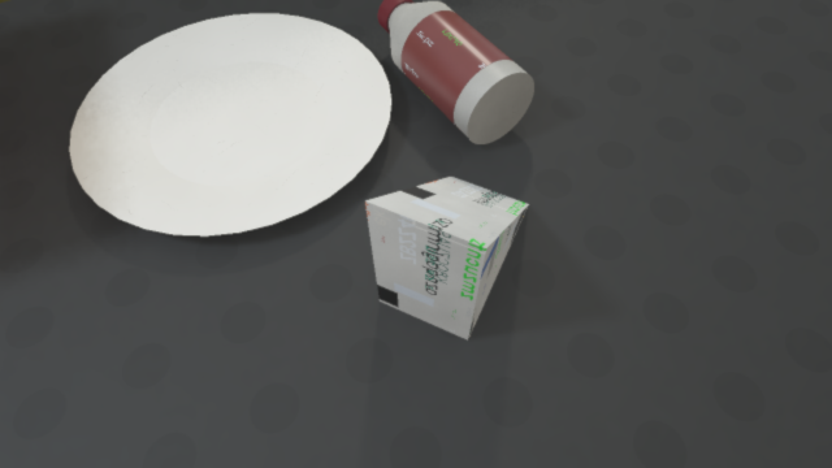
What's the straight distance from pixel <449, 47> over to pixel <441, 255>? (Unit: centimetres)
About 17.7 cm
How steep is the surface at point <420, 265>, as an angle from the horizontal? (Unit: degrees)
About 90°
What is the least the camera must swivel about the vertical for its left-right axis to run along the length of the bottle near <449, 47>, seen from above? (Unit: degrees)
About 56°
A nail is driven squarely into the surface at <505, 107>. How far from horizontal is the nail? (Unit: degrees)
About 0°
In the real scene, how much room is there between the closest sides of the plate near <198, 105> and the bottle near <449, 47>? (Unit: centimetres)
About 1.0 cm
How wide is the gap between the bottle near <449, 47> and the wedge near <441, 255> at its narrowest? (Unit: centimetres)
About 2.8 cm
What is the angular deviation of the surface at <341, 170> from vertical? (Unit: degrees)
About 79°
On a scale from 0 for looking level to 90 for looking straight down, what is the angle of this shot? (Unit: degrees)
About 56°
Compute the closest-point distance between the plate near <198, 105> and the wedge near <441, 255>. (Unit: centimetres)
About 4.9 cm
